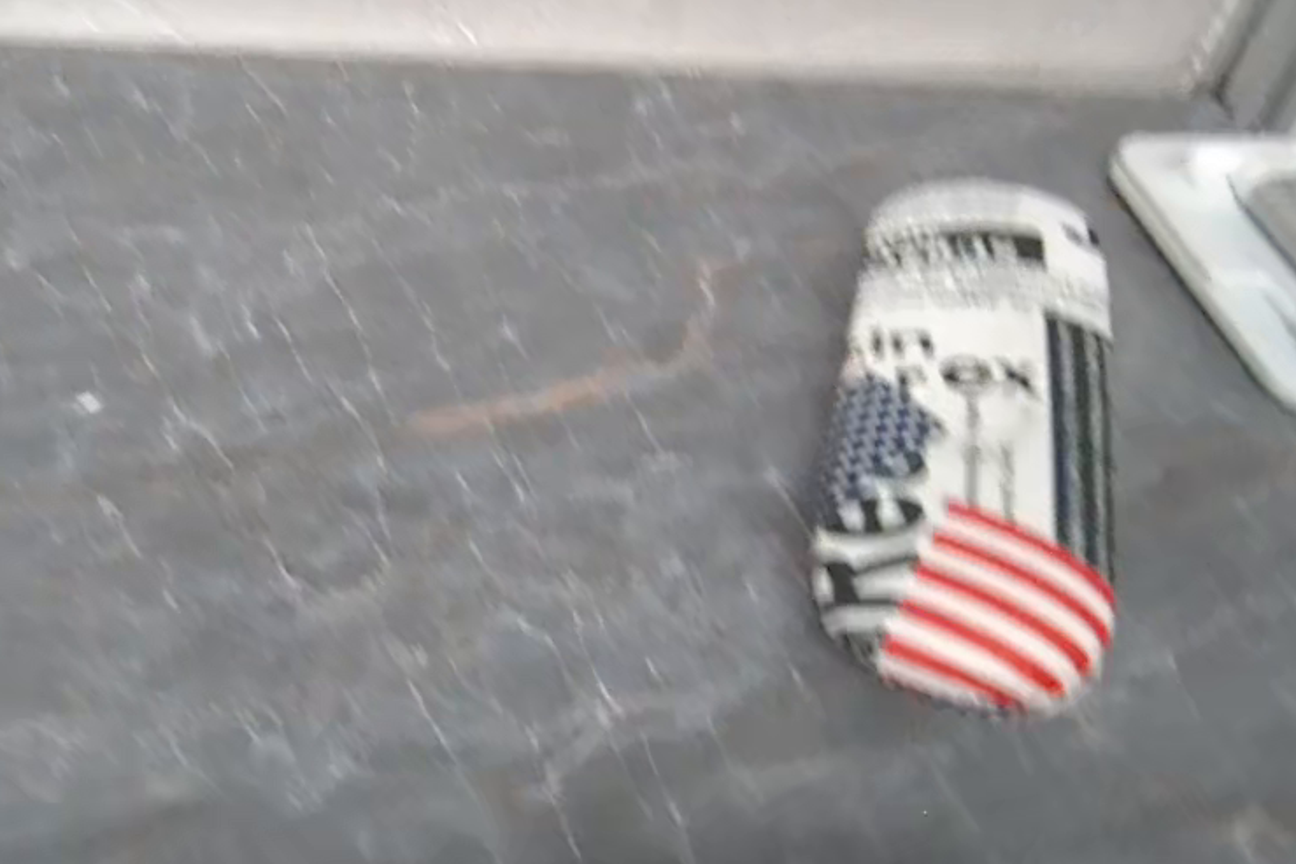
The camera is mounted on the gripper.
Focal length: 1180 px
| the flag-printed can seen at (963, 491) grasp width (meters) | 0.057 |
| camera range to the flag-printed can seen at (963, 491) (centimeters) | 24.2 |
